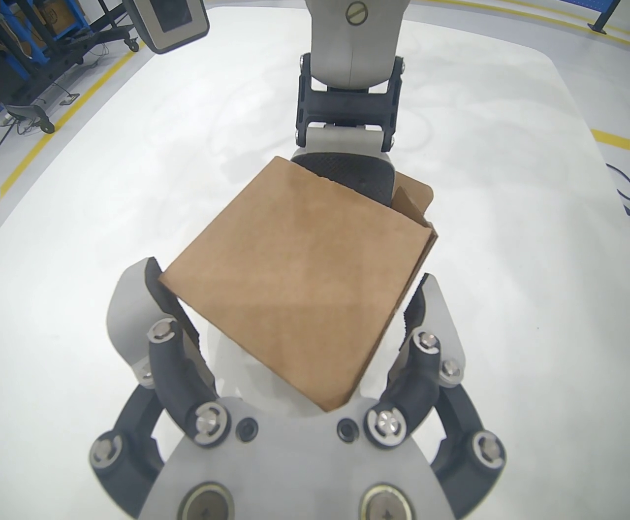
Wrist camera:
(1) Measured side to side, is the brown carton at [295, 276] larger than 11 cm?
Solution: No
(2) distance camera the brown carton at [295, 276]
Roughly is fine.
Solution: 9 cm
